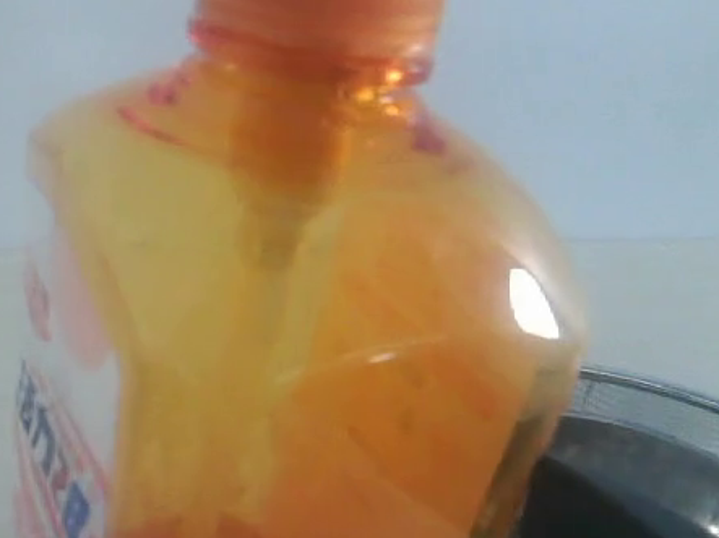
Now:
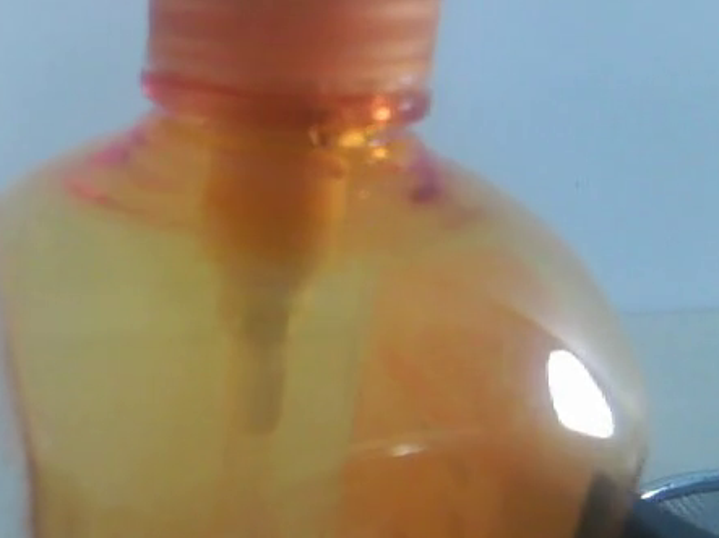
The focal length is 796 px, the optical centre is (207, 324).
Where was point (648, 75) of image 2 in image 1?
[494, 24]
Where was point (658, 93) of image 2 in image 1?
[502, 41]
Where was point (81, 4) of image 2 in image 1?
out of view
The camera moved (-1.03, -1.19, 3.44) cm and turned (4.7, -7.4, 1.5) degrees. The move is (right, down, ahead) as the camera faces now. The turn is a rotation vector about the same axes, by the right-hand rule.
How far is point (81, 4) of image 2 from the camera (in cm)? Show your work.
Same point in image 1: out of view, so can't triangulate
Depth: about 40.7 cm
